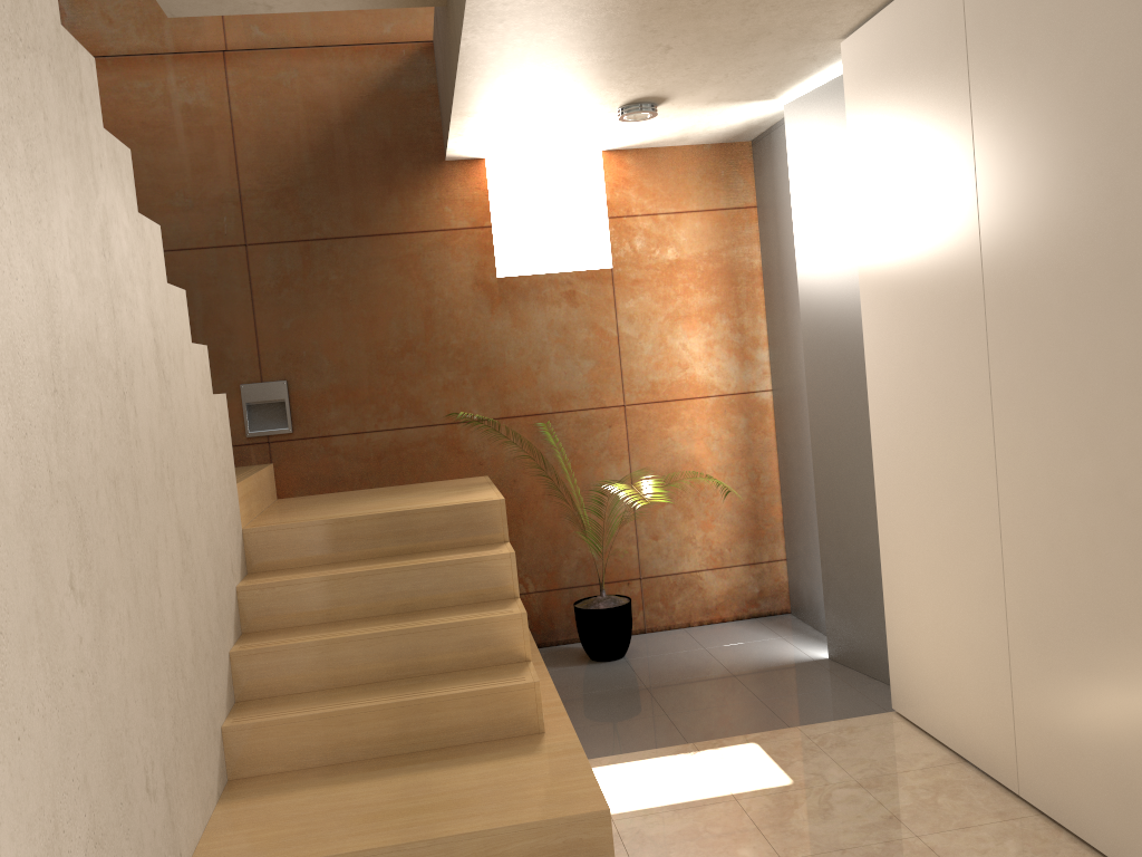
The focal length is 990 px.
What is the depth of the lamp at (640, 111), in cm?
428.8
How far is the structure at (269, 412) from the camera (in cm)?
491.1
